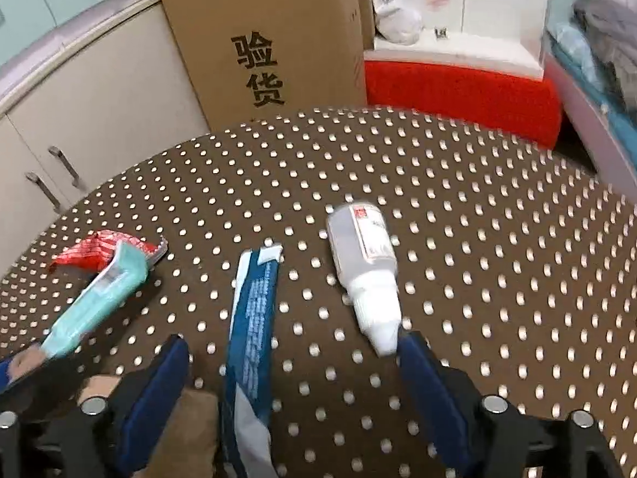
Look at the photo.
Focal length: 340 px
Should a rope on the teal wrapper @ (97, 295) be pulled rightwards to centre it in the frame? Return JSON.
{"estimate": "yes"}

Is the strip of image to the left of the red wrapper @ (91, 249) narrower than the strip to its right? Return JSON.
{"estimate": "yes"}

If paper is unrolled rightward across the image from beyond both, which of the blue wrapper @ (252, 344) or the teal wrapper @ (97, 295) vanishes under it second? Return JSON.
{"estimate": "the blue wrapper"}

